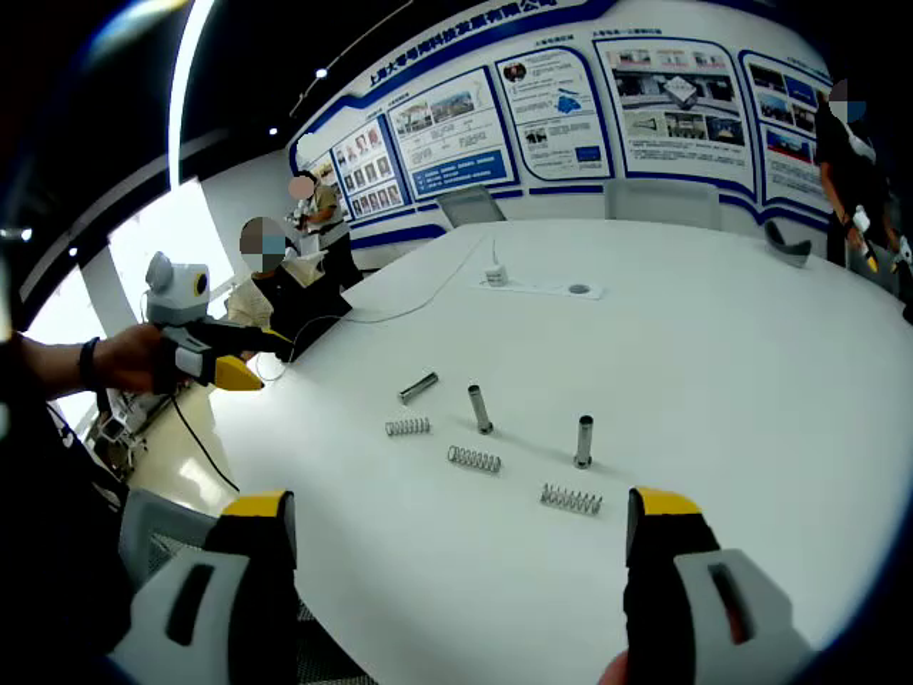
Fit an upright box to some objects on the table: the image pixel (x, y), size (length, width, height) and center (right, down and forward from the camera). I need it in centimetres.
1. metal pin: [582, 458], [1.3, 1.3, 5.7], [10.5, 8.5, 22.3] cm

